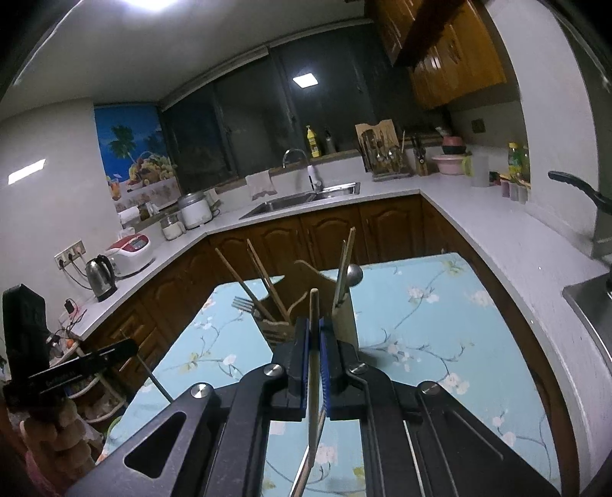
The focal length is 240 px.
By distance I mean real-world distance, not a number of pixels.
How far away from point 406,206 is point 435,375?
1082mm

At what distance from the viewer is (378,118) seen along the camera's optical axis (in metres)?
1.56

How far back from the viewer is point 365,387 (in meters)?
0.07

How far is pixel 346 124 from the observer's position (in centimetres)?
164.5

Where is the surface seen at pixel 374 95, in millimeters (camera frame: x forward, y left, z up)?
(1488, -510, 1339)

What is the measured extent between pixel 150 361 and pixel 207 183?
177.9 cm

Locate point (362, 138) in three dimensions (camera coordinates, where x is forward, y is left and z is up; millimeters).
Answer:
(1412, -348, 837)

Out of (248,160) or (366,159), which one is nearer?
(366,159)

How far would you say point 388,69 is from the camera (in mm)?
1353

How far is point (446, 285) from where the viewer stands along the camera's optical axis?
0.48 meters

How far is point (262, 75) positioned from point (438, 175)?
1.70 meters

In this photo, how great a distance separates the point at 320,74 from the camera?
1503 millimetres

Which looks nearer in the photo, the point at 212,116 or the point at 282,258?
the point at 282,258

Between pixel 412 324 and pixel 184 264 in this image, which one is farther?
pixel 184 264

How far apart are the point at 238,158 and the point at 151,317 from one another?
159.1 centimetres

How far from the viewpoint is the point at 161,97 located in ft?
5.38

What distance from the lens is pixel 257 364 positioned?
430 mm
